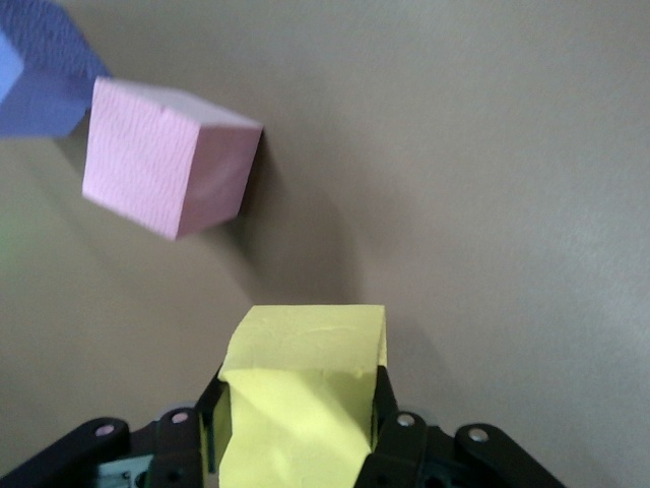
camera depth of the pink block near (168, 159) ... 18.3 cm.
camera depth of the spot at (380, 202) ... 22.4 cm.
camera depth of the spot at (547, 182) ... 19.7 cm.
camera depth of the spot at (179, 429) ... 10.9 cm.
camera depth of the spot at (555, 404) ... 22.8 cm.
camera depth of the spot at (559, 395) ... 22.6 cm.
